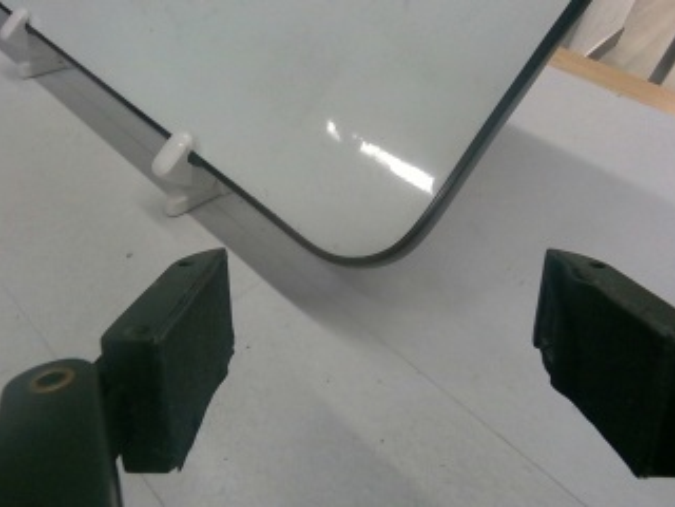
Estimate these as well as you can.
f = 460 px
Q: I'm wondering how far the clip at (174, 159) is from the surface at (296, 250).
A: 0.067 m
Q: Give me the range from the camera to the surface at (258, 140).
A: 0.193 m
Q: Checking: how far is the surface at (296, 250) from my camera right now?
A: 0.214 m
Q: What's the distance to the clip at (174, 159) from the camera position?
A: 0.200 m
